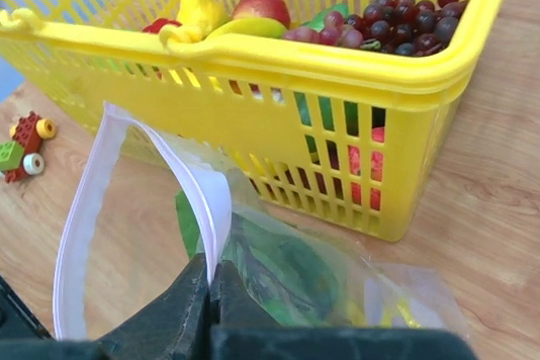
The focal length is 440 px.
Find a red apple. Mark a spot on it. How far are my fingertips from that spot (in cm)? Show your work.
Where the fingertips would meet: pixel (212, 265), depth: about 14.9 cm
Red apple: pixel (260, 5), depth: about 51.3 cm
Ahead = object depth - fingertip depth = 51.3 - 14.9 = 36.4 cm
Right of the fingertips: about 4.2 cm
Down from the fingertips: about -26.4 cm
Straight-line distance = sqrt(ahead^2 + right^2 + down^2) = sqrt(36.4^2 + 4.2^2 + (-26.4)^2) = 45.2 cm
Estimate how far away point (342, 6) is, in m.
0.47
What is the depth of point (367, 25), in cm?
42.1
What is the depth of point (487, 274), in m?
0.36
